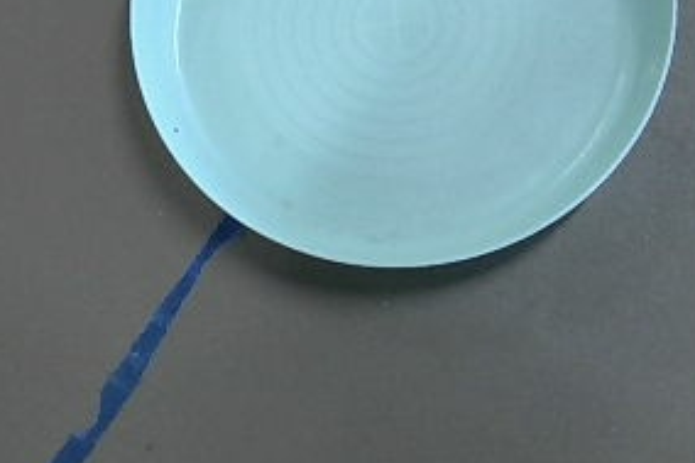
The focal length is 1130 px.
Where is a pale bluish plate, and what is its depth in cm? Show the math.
Pixel: (402, 11)
Opposite edges: (130, 11), (674, 11)
Span in pixels = 674 − 130 = 544 px
Physical span ≈ 18.8 cm
Depth = focal length × physical span ÷ span in pixels = 1130 × 18.8 ÷ 544 = 39.1 cm
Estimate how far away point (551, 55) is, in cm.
39.4
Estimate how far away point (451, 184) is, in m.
0.390
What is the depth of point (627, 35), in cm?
39.1
